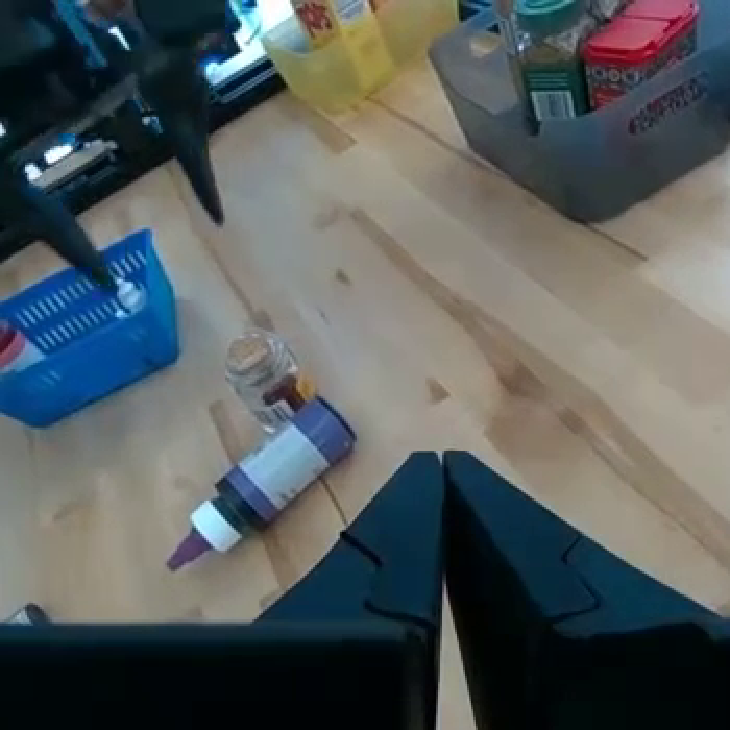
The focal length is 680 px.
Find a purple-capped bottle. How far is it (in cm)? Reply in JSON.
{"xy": [301, 451], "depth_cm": 36.1}
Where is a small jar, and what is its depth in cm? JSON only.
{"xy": [274, 386], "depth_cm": 38.8}
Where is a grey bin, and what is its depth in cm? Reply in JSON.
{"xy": [603, 157], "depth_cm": 39.7}
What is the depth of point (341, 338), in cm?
45.3
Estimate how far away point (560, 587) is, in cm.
6.3
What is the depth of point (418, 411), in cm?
38.9
